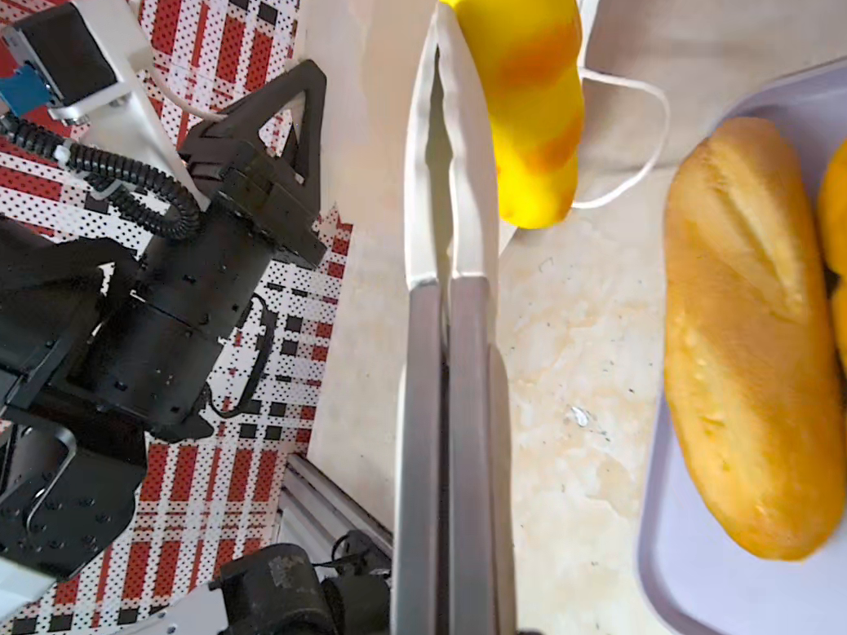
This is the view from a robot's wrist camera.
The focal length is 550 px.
Operator: Swinging the camera to the left, is the crusty golden loaf at (747, 341) lost from view later or earlier than the middle of the current shot?
Robot: earlier
Operator: If a grasp were aimed at the exact centre of this view, on which side of the crusty golden loaf at (747, 341) would the gripper close, right or left?
Robot: left
